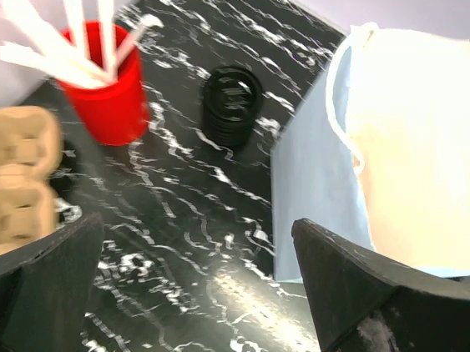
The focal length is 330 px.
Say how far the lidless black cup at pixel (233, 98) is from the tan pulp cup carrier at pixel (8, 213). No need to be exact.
36 cm.

